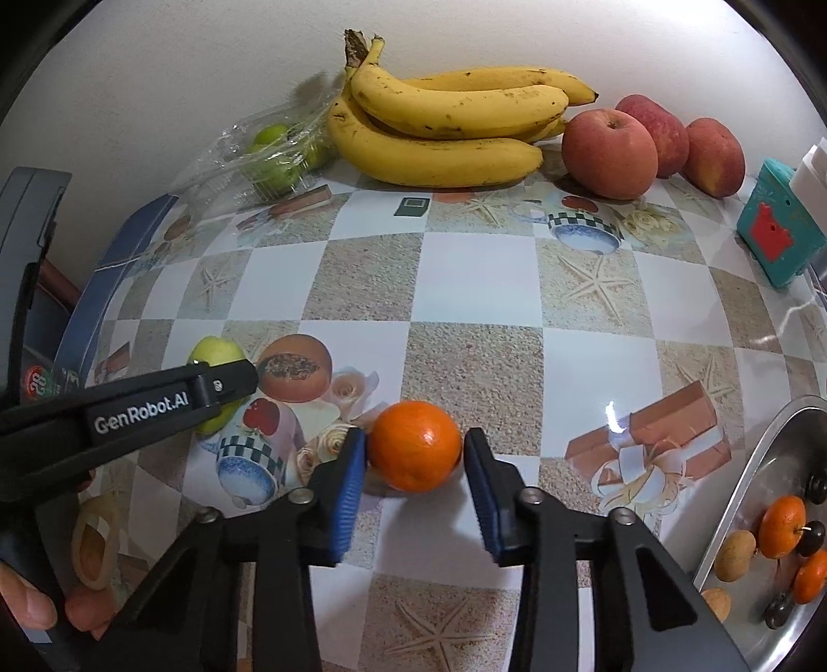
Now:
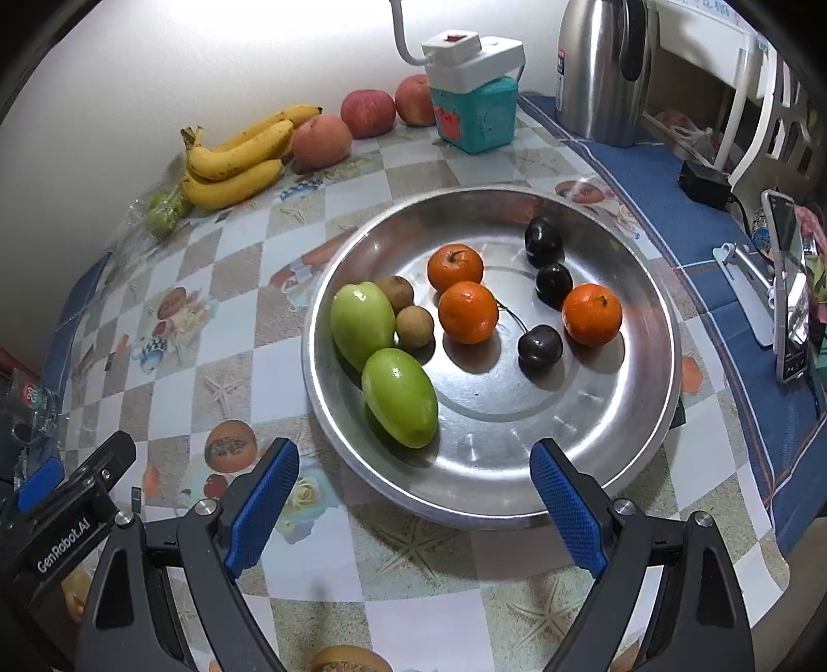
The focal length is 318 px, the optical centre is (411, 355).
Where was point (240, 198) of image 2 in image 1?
[449, 184]
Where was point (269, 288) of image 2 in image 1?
[564, 468]
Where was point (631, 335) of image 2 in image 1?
out of view
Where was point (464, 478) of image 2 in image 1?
out of view
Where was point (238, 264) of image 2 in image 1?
[479, 360]
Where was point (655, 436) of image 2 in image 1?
out of view
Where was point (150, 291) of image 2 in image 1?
[239, 303]
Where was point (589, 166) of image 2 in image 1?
out of view
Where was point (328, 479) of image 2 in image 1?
out of view
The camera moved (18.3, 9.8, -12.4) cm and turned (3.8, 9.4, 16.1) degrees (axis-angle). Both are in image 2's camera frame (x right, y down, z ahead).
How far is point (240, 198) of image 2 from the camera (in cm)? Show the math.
Match in image 1: (449, 184)
Lens distortion: too large to triangulate
Depth ≈ 32.7 cm
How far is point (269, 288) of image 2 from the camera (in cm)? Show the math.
Match in image 1: (564, 468)
Lens distortion: too large to triangulate
Depth ≈ 25.2 cm
